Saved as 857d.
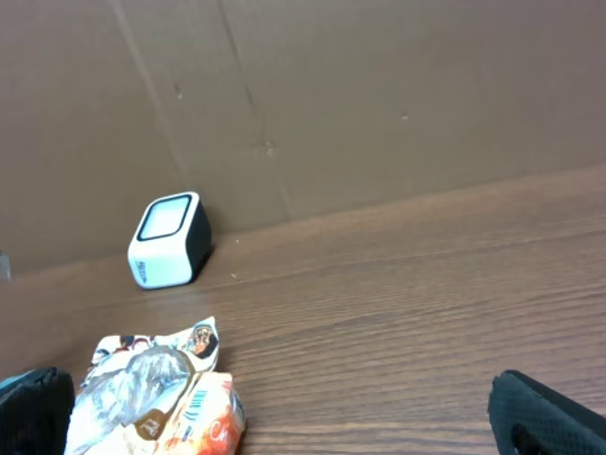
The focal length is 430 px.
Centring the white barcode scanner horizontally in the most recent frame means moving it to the right.
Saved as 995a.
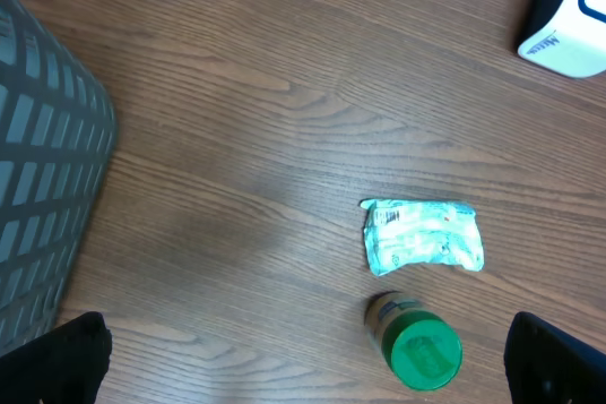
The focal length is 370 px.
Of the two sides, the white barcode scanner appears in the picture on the right.
